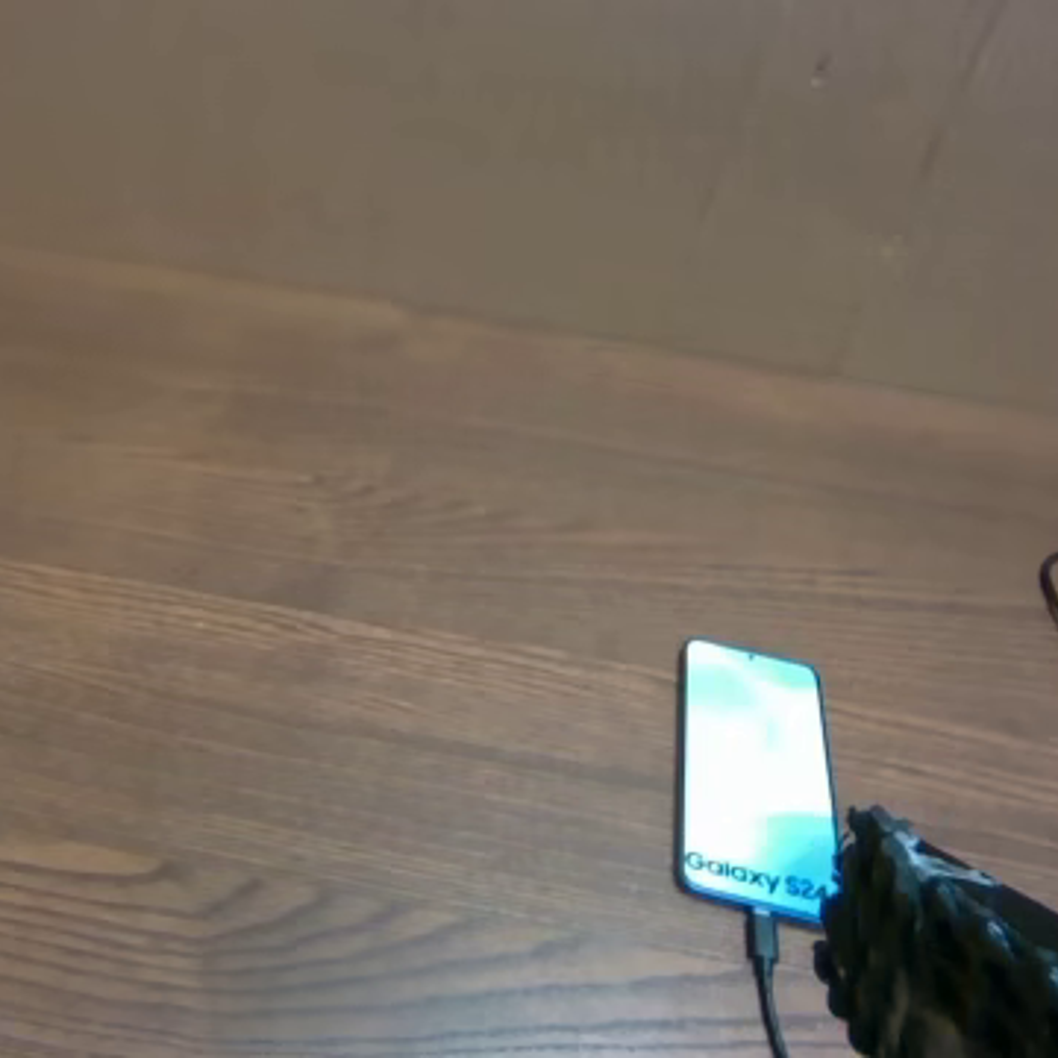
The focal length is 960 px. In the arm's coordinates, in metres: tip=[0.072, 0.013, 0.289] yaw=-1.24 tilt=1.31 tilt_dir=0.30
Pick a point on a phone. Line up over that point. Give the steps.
Phone: at (759, 839)
Where the gripper would land: below the picture
Gap right in the picture ~ 0.215 m
Gap up in the picture ~ 0.195 m
Picture right, in the arm's axes = (cos(yaw), sin(yaw)) = (cos(-1.24), sin(-1.24)) = (0.325, -0.946)
Picture up, in the arm's axes = (-sin(yaw), cos(yaw)) = (0.946, 0.325)
Move = gap right * picture right + gap up * picture up = 0.215 * (0.325, -0.946) + 0.195 * (0.946, 0.325) = (0.254, -0.140) m
New position = tip + move = (0.072, 0.013) + (0.254, -0.140) = (0.326, -0.127) m
Distance to move = sqrt(0.254**2 + (-0.140)**2) = 0.290 m
Lined up before the move (within 0.02 m)? 0.290 >= 0.02, so no
